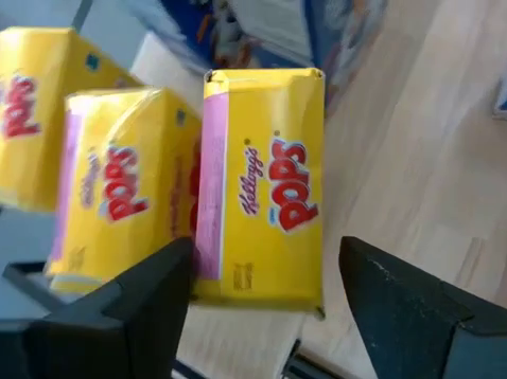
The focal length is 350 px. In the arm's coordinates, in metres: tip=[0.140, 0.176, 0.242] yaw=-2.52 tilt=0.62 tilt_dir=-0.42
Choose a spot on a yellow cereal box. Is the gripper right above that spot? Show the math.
Yellow cereal box: at (263, 191)
Spot straight below the gripper: (271, 253)
Gap right in the image ≈ 0.003 m
Gap up in the image ≈ 0.016 m
Image right, in the arm's axes = (cos(yaw), sin(yaw)) = (cos(-2.52), sin(-2.52)) = (-0.813, -0.582)
Image up, in the arm's axes = (-sin(yaw), cos(yaw)) = (0.582, -0.813)
Move = gap right × image right + gap up × image up = 0.003 × (-0.813, -0.582) + 0.016 × (0.582, -0.813) = (0.007, -0.015) m
Target = tip + move = (0.140, 0.176) + (0.007, -0.015) = (0.147, 0.161) m
Distance to move = √(0.007² + (-0.015)²) = 0.017 m
Lined up (within 0.02 m)? 0.017 < 0.02, so yes
